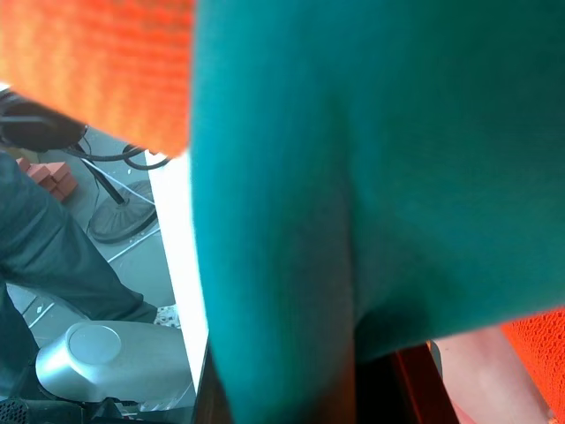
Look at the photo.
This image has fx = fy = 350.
Between point (55, 344) and point (124, 305), how much farther out is the latter, in cm? Roughly is fine. Behind point (55, 344), at a greater camera distance, sits point (124, 305), by 53 centimeters.
Can you tell how far point (421, 336) is from the camera, in cm? Roughly is fine. In this image, the depth of point (421, 336) is roughly 6 centimeters.
Depth estimate for point (510, 174), please. (Unit: cm) Roughly is fine. Point (510, 174) has a depth from the camera of 5 centimeters.
Is point (141, 351) out past 20 centimeters from the camera? yes
How much distance separates the camera from point (88, 352), in cm? Roughly is fine. Point (88, 352) lies at roughly 35 centimeters from the camera.
Camera-to-point (70, 345) range, in cm? Roughly is fine. In this image, the depth of point (70, 345) is roughly 35 centimeters.
